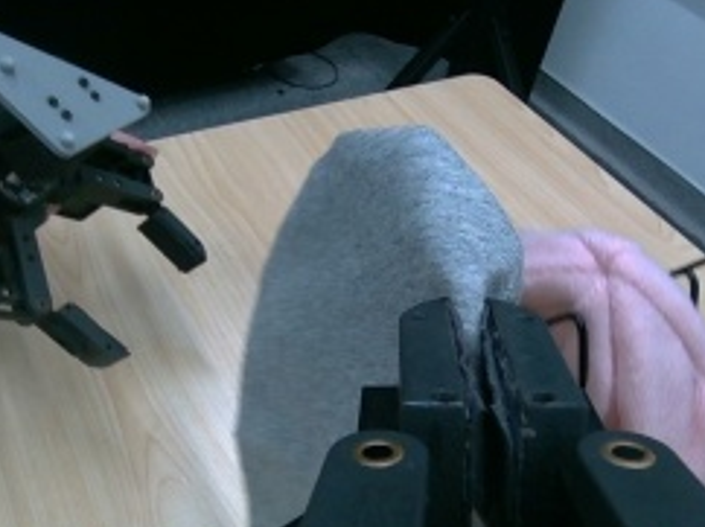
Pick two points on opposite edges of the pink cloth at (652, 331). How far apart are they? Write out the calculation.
Real size ≈ 4.7 cm
Edges: (589, 375), (692, 304)
Size in the image = sqrt((692 - 589)^2 + (375 - 304)^2) = 125 px
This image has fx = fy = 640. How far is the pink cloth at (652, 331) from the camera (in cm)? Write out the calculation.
Distance = focal length * real size / size in the image = 640 * 4.7 / 125 = 24.1 cm
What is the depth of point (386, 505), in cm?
6.1
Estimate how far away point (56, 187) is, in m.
0.316
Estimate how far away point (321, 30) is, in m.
1.710
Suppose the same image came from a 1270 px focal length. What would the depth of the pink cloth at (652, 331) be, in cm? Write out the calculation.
Distance = focal length * real size / size in the image = 1270 * 4.7 / 125 = 47.8 cm
